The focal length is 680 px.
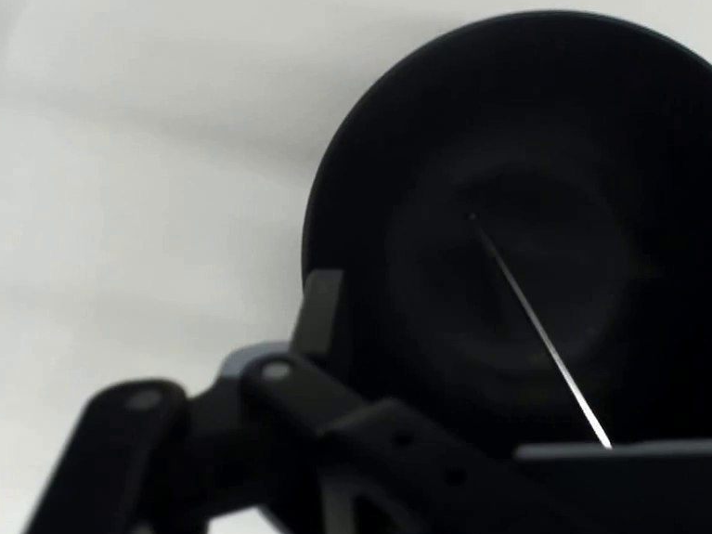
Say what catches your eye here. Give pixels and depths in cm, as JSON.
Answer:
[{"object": "shaft", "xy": [542, 335], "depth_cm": 28.6}, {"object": "bowl", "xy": [679, 124], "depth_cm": 25.5}]

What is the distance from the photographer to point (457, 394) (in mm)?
284

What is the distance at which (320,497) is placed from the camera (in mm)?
101

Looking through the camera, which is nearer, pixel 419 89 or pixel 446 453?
pixel 446 453

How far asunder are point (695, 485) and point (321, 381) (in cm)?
5.6

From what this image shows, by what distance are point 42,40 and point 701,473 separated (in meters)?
0.330

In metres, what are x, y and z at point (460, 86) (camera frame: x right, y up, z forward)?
(0.041, 0.070, 0.263)

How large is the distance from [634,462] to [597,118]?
0.214 meters

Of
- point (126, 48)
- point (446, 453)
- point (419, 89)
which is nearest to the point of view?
point (446, 453)

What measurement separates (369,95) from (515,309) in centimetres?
11.3

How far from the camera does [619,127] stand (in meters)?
0.269

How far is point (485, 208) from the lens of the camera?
0.293 m

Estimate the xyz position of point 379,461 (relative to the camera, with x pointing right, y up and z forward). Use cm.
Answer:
(0.3, -2.4, 8.3)

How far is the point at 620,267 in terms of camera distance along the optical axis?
28.4cm

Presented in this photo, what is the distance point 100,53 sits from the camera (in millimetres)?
324

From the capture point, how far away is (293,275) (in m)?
0.307

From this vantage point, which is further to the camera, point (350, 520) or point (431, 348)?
point (431, 348)

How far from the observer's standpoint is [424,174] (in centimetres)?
28.4
